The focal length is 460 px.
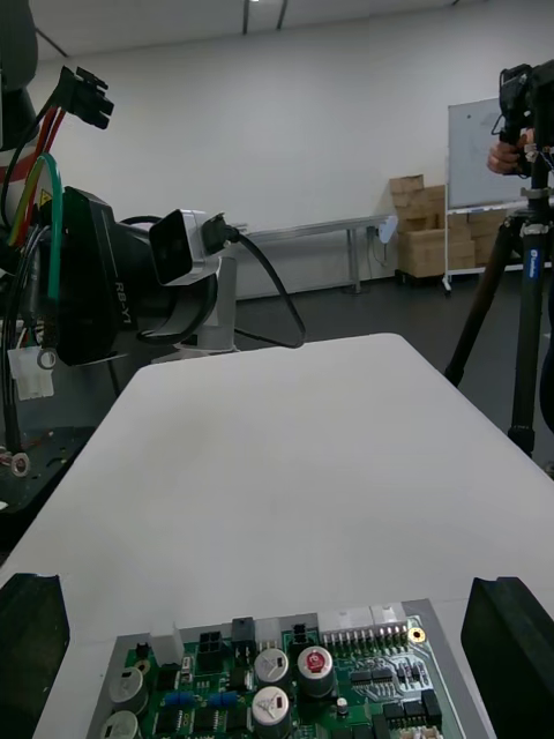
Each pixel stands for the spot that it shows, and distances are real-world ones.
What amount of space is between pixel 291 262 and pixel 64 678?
4780 millimetres

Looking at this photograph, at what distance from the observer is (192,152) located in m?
4.57

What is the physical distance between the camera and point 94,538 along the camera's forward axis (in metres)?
0.59

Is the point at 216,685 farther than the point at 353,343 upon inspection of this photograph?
No

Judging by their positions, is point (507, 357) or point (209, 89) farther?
point (209, 89)

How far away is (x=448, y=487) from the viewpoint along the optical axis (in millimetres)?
591

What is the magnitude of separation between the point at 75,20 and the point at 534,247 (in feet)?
14.27

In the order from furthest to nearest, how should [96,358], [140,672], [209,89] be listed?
1. [209,89]
2. [96,358]
3. [140,672]

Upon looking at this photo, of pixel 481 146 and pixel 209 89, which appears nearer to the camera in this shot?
pixel 481 146

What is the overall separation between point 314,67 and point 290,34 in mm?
365

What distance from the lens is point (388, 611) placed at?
0.26m

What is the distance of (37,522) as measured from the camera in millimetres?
641

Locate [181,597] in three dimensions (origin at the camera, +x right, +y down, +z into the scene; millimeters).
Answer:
(-94, 241, 478)

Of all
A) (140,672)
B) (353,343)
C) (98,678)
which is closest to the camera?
(140,672)

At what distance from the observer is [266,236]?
476.7cm

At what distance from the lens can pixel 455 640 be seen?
393 millimetres

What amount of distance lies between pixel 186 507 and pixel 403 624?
42.2cm

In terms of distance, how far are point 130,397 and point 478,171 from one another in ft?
13.96

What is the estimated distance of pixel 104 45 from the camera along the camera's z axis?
4151 mm

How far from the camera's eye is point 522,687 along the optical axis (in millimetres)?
76

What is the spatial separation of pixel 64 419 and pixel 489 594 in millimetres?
3006

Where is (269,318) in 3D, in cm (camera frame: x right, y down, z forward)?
(-1.1, -50.3, 434.9)

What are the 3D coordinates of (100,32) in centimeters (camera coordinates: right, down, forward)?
(-147.8, -294.6, 390.8)
